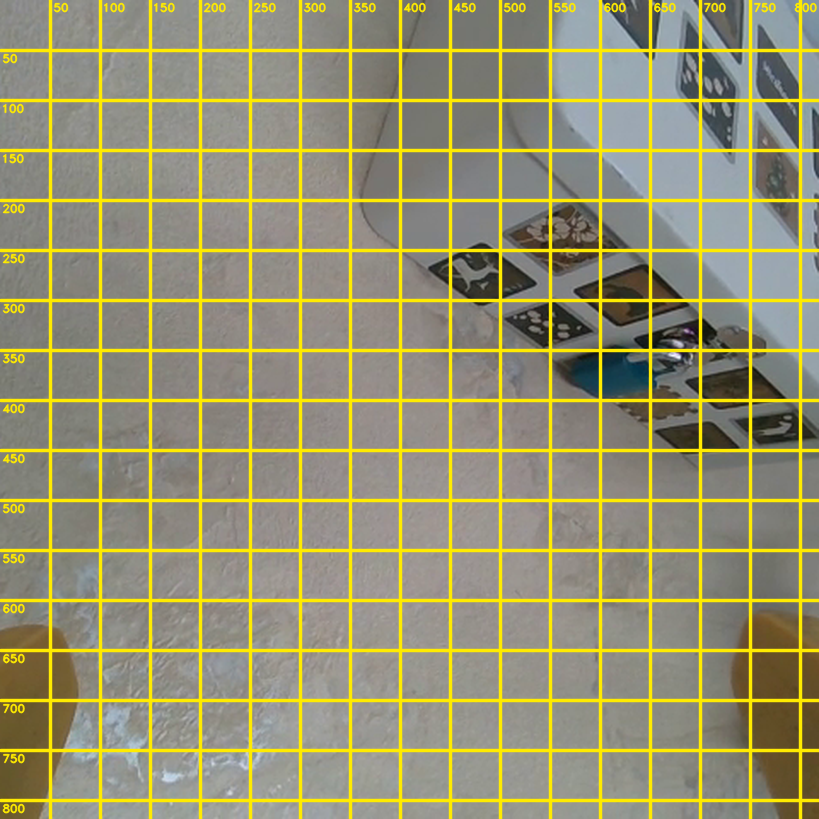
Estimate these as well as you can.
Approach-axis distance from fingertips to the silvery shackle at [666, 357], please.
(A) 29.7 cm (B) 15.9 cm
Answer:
B
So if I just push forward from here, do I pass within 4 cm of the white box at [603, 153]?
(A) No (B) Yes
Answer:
A
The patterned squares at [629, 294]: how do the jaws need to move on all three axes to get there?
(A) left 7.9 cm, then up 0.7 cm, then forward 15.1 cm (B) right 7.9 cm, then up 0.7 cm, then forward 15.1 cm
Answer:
B
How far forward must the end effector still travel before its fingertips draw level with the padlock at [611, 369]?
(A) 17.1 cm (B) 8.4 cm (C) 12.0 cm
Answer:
A
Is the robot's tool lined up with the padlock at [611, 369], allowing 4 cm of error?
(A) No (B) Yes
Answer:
A
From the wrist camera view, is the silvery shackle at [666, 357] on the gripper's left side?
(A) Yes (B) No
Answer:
B
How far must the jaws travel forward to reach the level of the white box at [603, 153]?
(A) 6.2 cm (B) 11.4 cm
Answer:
B
